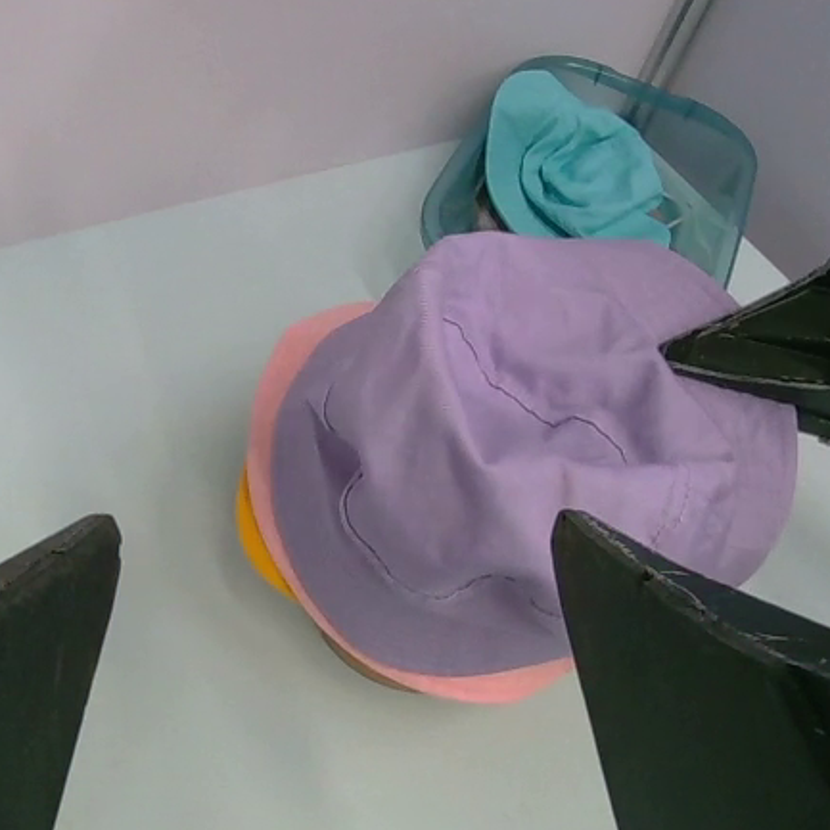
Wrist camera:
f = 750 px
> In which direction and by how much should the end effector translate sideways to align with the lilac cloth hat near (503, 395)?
right 7 centimetres
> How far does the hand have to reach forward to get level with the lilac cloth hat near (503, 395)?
13 centimetres
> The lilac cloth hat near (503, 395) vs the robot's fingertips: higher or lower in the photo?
higher
